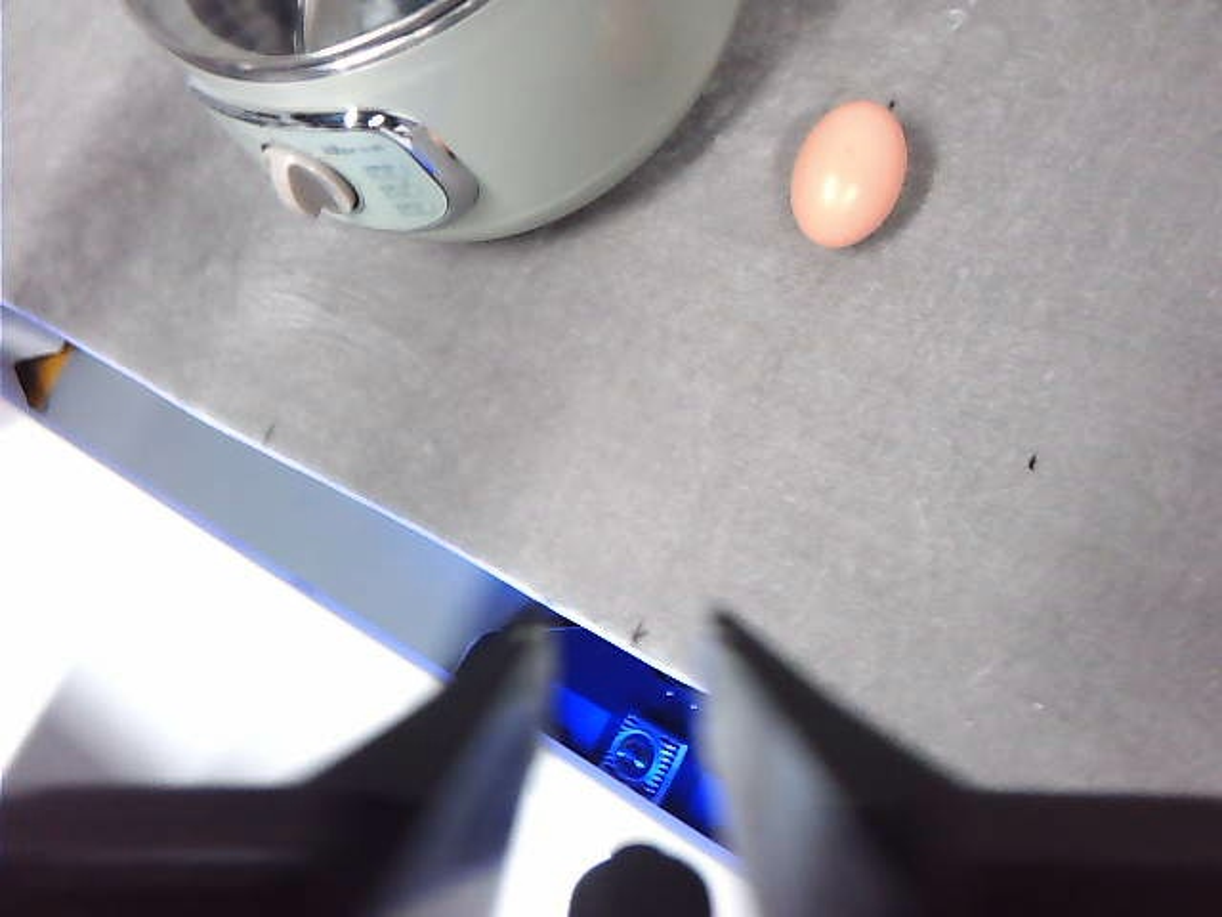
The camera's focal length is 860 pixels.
Q1. The knob at <308, 186> from the egg at <850, 163>, distance (cm)? Digits only.
A1. 21.2

Q2. How wide do my fingers need to spread to hold the egg (cm)? Digits only.
A2. 4.2

